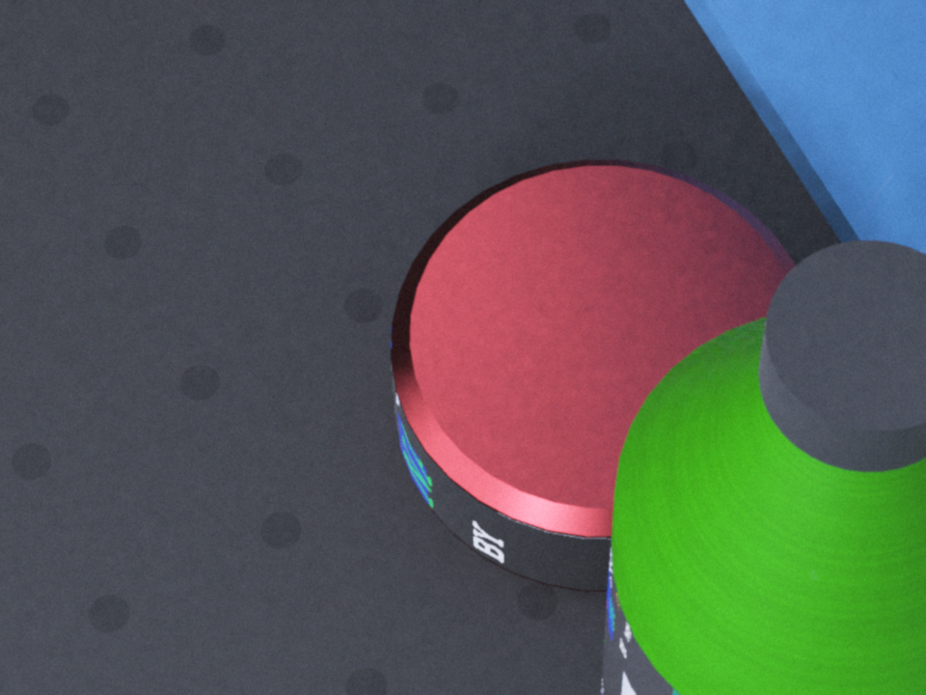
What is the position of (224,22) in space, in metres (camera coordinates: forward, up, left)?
(0.642, 0.073, 0.054)

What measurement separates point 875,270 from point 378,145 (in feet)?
0.793

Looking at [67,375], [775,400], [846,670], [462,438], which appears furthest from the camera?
[67,375]

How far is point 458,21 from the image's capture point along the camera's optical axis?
0.641 metres

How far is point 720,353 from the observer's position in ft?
1.447

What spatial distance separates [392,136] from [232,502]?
3.69 inches

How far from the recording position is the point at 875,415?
0.388 meters

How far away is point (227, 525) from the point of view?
0.584 m

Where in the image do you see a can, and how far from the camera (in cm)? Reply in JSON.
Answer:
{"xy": [560, 347], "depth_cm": 56.2}

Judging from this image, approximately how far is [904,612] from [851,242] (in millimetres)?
57

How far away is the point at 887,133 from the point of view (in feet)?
2.010

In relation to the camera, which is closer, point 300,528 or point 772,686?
point 772,686

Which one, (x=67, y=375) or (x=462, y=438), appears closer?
(x=462, y=438)

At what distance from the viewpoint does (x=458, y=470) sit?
552mm

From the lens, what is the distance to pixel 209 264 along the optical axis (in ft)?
2.010

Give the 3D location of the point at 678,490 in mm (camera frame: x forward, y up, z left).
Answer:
(429, -22, -32)

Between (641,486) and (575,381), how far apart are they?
12.1cm

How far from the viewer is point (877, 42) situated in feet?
2.046
